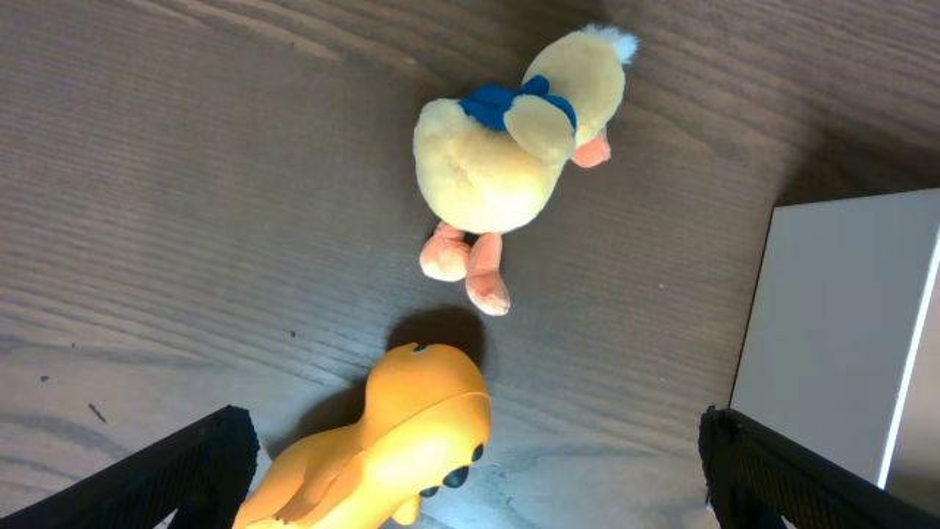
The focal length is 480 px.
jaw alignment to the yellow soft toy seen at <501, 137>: Right: 1.2 cm and up: 3.1 cm.
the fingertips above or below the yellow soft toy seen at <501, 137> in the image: Below.
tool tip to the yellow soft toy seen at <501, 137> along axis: 14.0 cm.
